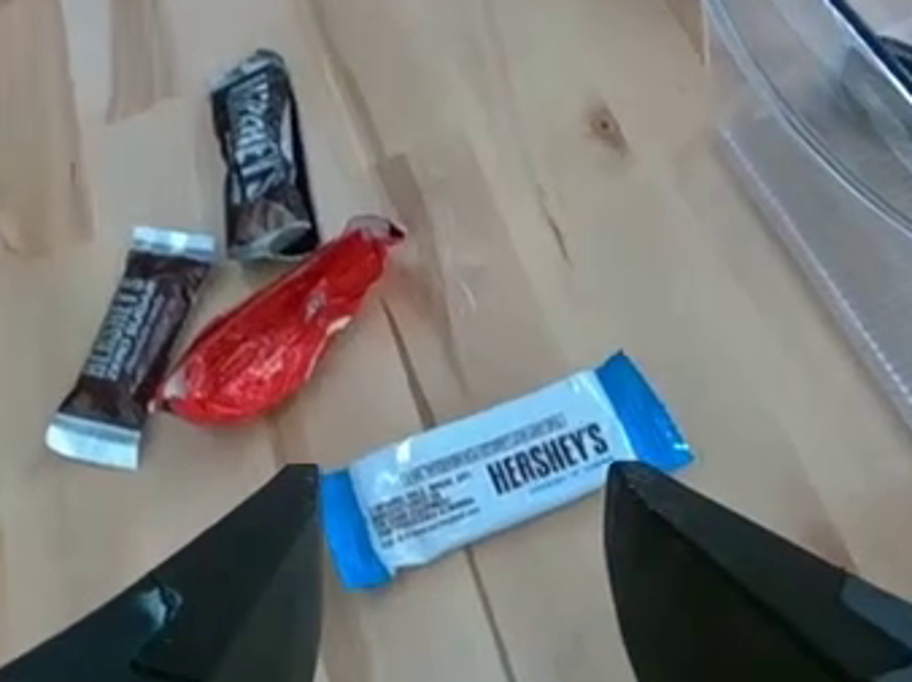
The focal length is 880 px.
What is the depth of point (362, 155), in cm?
29.0
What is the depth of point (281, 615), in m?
0.080
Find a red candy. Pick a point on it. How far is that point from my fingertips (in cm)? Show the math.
Where the fingertips would meet: at (492, 513), depth: about 10.9 cm
Red candy: at (254, 354), depth: about 24.9 cm
Ahead = object depth - fingertip depth = 24.9 - 10.9 = 14.0 cm
Right of the fingertips: about -5.3 cm
Down from the fingertips: about -2.1 cm
Distance = sqrt(ahead^2 + right^2 + down^2) = sqrt(14.0^2 + (-5.3)^2 + (-2.1)^2) = 15.1 cm
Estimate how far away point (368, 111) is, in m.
0.297
